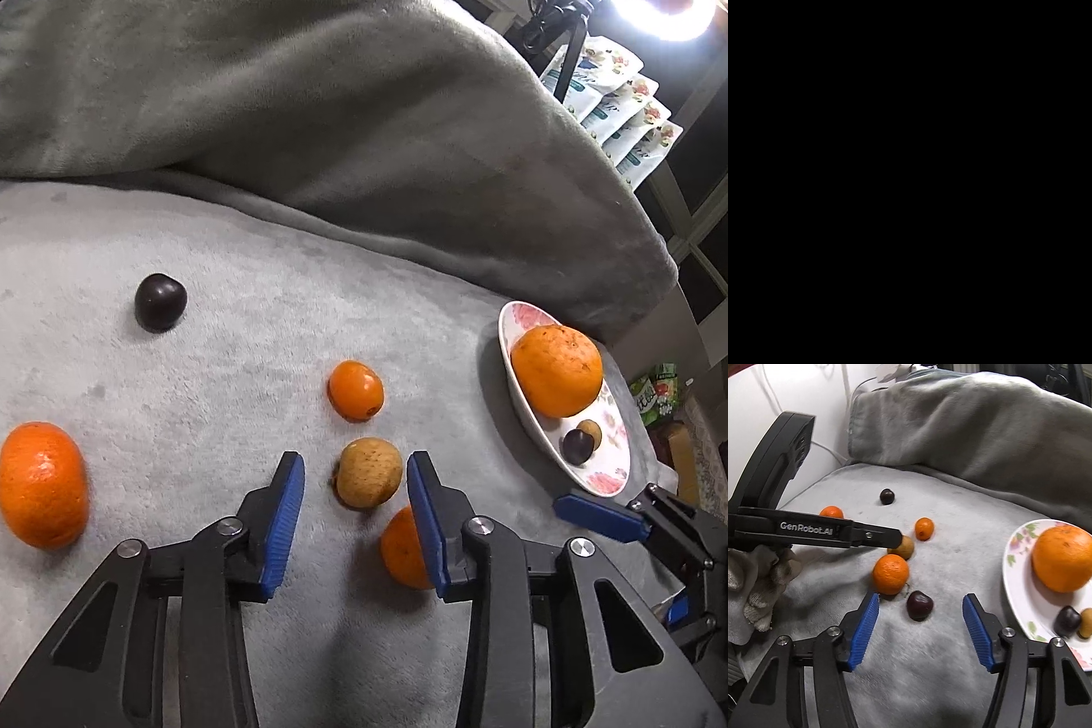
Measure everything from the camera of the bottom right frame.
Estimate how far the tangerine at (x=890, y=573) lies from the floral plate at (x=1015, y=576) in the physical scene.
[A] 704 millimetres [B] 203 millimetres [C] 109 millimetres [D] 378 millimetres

C

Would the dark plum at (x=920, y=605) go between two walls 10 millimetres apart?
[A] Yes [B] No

B

